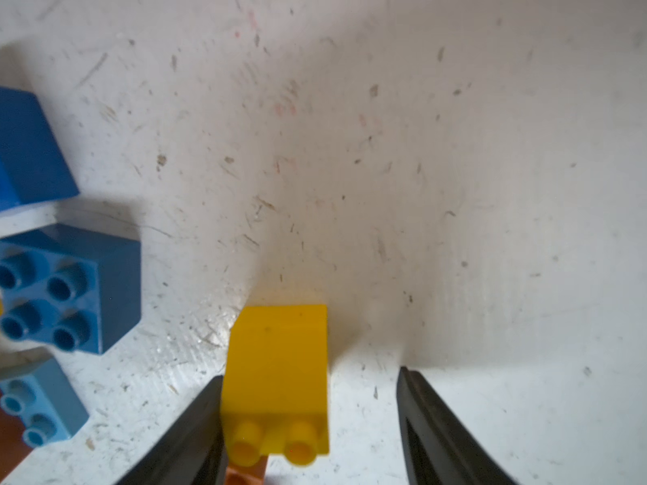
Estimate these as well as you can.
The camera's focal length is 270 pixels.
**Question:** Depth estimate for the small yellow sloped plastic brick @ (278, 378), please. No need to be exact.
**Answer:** 8 cm

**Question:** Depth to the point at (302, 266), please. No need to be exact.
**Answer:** 10 cm

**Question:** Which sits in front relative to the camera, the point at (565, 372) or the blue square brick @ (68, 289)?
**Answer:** The blue square brick @ (68, 289)

